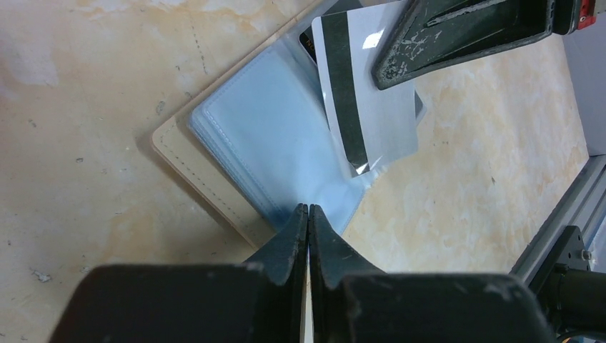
[request] Fingertips to the metal rail at [564, 215], what's the distance in m? No need to be exact.
[reply] 0.38 m
